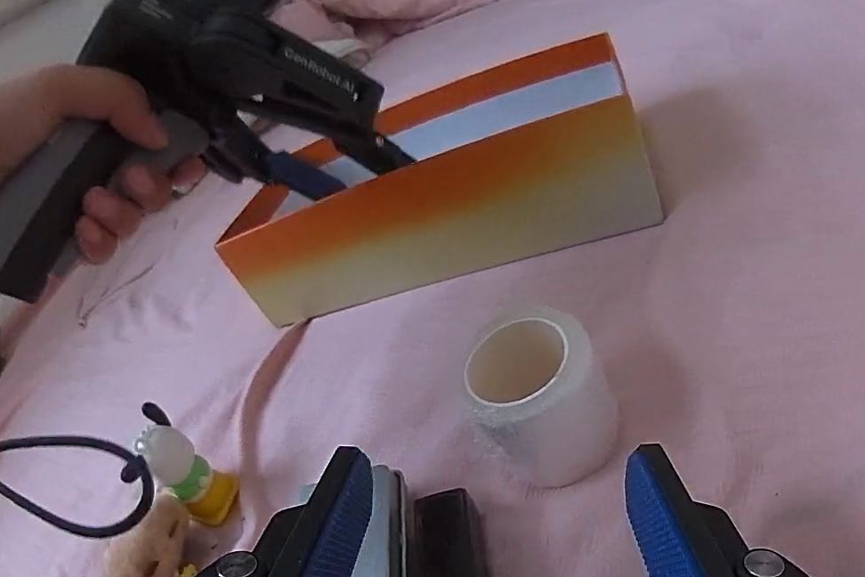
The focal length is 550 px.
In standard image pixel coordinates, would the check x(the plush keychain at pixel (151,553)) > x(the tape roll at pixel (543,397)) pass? No.
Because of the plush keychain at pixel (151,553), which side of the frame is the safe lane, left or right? Right.
